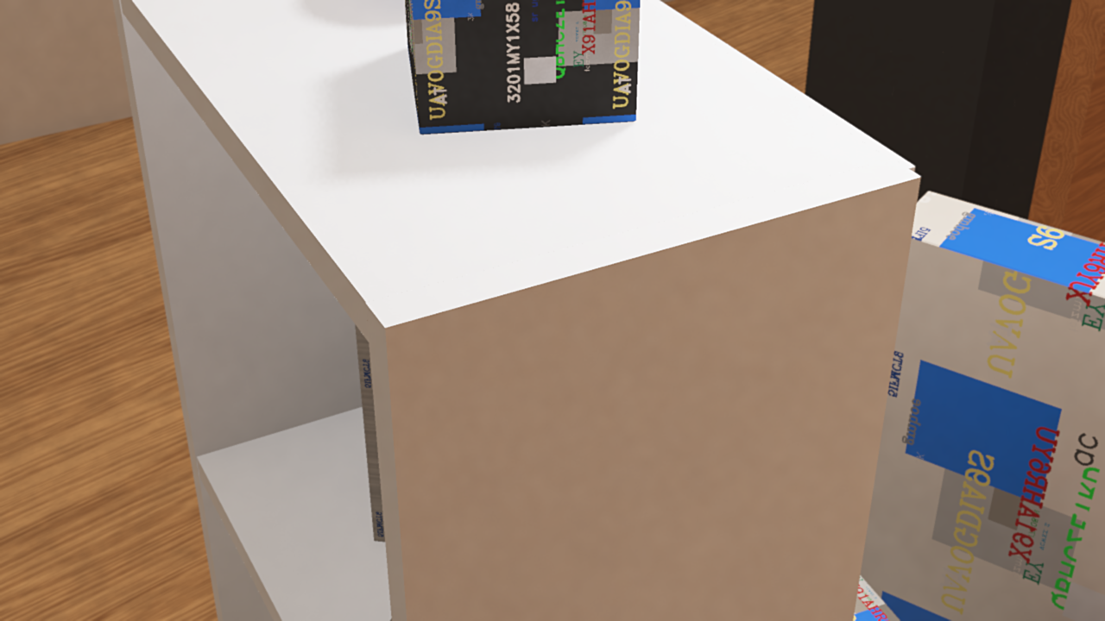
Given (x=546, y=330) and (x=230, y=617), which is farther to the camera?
(x=230, y=617)

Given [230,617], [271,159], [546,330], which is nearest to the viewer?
[546,330]

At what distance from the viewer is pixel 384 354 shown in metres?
0.41

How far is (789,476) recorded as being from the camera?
20.55 inches

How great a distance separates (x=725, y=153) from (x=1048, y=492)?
47.7 cm

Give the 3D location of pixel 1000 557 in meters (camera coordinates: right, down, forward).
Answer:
(0.273, 0.151, 0.920)

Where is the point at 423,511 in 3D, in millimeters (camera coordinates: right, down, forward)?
(-38, 59, 447)

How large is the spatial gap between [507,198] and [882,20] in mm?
1827

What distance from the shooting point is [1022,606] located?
928 mm

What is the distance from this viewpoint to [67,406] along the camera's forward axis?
2.56m

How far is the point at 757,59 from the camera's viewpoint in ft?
12.31

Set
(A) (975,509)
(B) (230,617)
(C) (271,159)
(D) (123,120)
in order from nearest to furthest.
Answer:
(C) (271,159)
(B) (230,617)
(A) (975,509)
(D) (123,120)

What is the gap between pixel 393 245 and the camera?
1.456 ft

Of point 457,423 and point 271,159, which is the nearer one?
point 457,423

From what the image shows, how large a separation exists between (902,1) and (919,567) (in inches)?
53.33

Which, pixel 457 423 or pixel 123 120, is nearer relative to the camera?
pixel 457 423

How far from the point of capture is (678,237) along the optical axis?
44.6 centimetres

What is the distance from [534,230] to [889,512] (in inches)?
22.42

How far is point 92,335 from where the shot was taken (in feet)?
9.00

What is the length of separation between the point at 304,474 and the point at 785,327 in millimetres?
337

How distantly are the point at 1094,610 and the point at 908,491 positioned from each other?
127mm

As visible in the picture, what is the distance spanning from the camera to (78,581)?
2210mm

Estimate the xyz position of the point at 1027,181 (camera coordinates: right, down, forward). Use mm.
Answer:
(728, -198, 2314)
